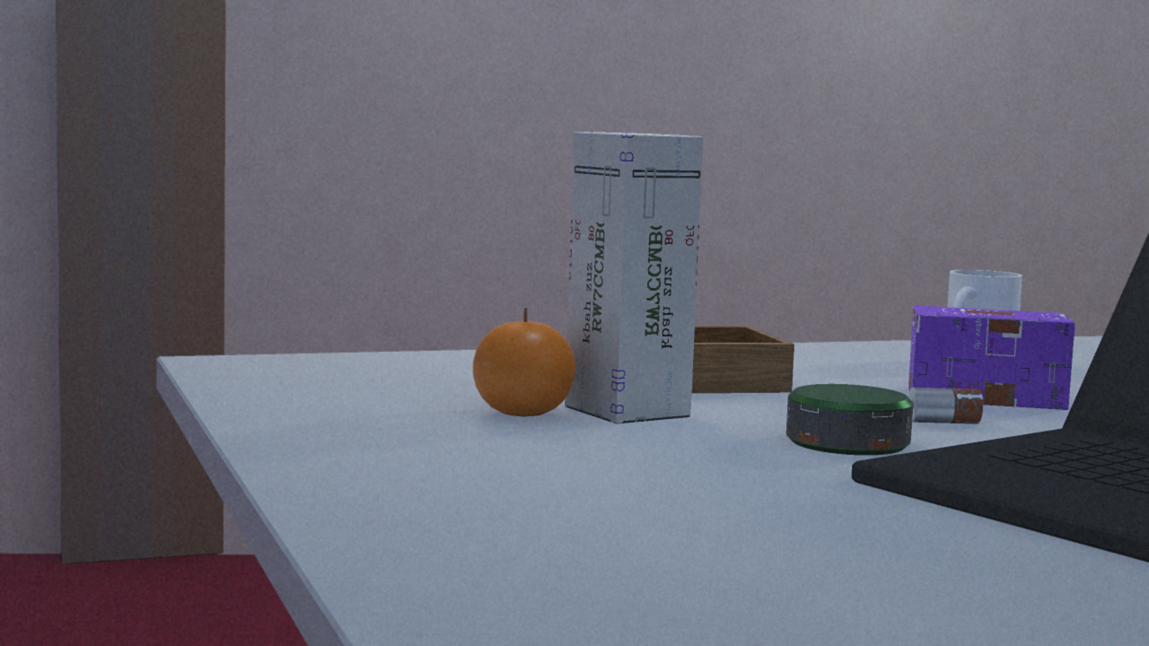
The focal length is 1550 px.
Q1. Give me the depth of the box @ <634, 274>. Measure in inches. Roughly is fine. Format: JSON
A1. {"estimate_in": 43}

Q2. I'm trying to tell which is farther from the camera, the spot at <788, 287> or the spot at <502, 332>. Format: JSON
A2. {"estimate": "spot at <788, 287>"}

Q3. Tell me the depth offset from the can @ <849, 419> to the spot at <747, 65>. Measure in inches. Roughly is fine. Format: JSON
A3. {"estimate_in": 103}

